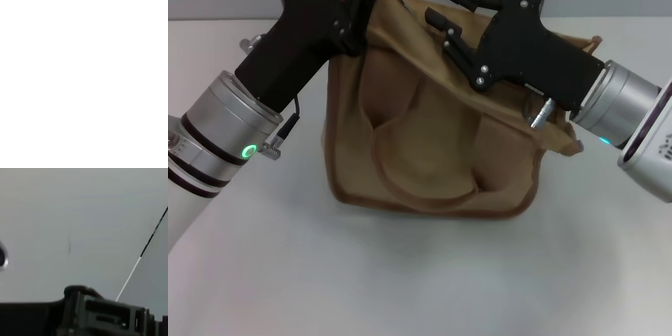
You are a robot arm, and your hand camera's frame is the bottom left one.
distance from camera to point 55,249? 31.5 in
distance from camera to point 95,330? 8.6 in
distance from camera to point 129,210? 33.2 in
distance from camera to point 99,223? 32.5 in
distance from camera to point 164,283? 28.1 in
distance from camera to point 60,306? 9.2 in
